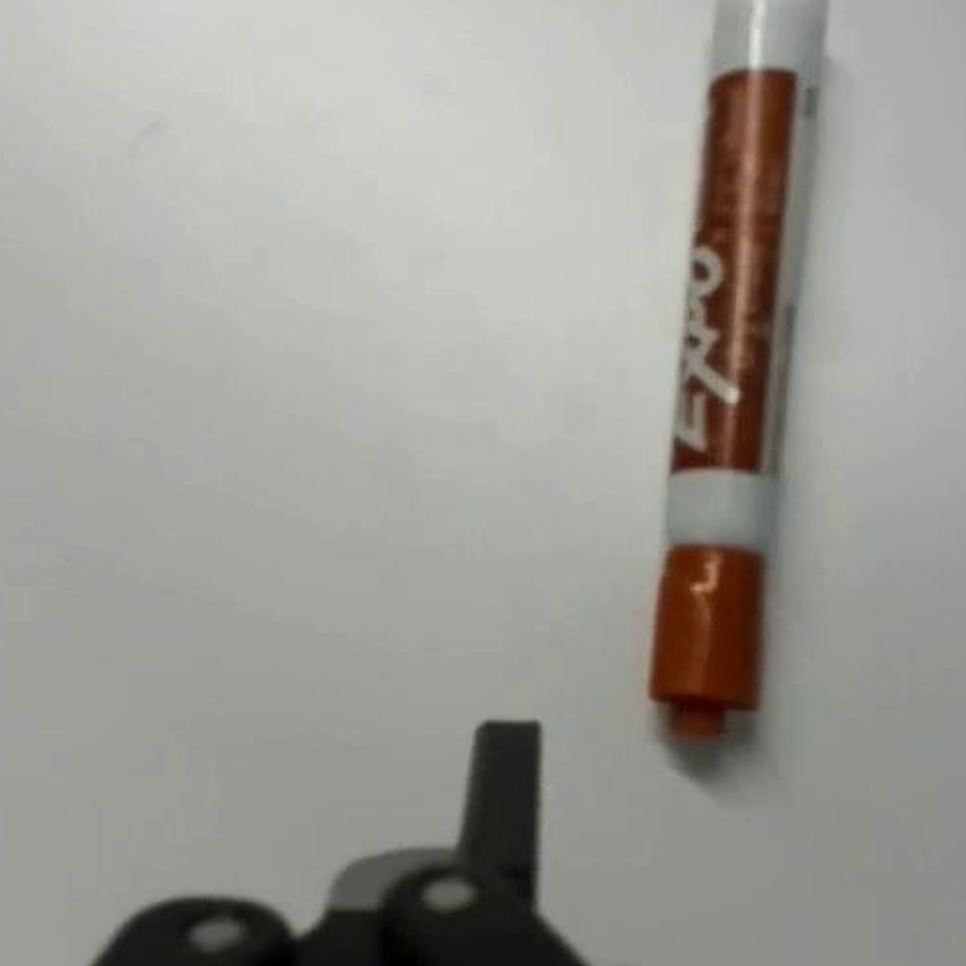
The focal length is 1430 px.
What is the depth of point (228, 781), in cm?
22.8
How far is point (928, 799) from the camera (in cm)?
21.9
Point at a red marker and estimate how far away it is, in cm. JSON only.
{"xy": [731, 324], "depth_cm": 21.4}
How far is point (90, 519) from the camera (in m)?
0.235
